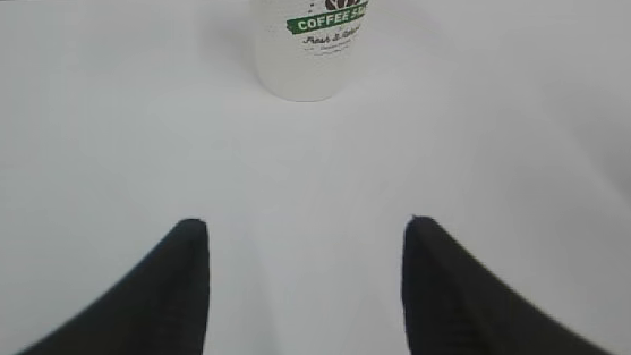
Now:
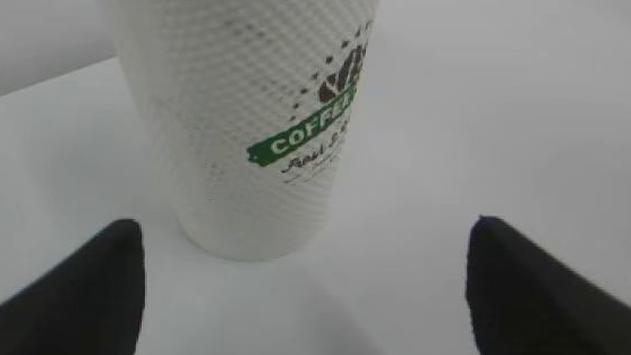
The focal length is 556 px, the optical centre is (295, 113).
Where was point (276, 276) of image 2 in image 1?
[292, 106]
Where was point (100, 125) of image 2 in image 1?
[237, 18]
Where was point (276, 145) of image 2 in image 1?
[301, 24]
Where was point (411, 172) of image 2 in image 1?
[396, 90]
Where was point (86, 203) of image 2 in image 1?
[215, 49]
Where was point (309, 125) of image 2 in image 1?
[319, 19]
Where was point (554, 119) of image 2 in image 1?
[511, 94]
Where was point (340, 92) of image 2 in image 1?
[340, 8]
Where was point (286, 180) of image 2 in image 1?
[305, 48]
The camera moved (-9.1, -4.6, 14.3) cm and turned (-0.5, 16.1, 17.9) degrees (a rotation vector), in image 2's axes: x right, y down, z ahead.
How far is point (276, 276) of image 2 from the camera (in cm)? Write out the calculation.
In image 1: (292, 106)
Lens distortion: small
Without the rotation = (292, 106) rotated by (0.5, -16.1, -17.9) degrees = (131, 127)
Disparity in y = 127 - 276 = -149 px
Pixels from centre = 127 - 113 = 14 px
Depth = (focal length * move down - pixels from centre * move ahead) / disparity = (556 * (-4.6) - 14 * 14.3) / (-149) = (-2557.6 - 200.2) / (-149) = -2757.8 / (-149) = 18.5 cm
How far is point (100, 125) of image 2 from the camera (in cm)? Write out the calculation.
In image 1: (237, 18)
Lens distortion: small
Without the rotation = (237, 18) rotated by (0.5, -16.1, -17.9) degrees = (42, 55)
Disparity in y = 55 - 125 = -70 px
Pixels from centre = 55 - 113 = -58 px
Depth = (focal length * move down - pixels from centre * move ahead) / disparity = (556 * (-4.6) - (-58) * 14.3) / (-70) = (-2557.6 - (-829.4)) / (-70) = -1728.2 / (-70) = 24.7 cm
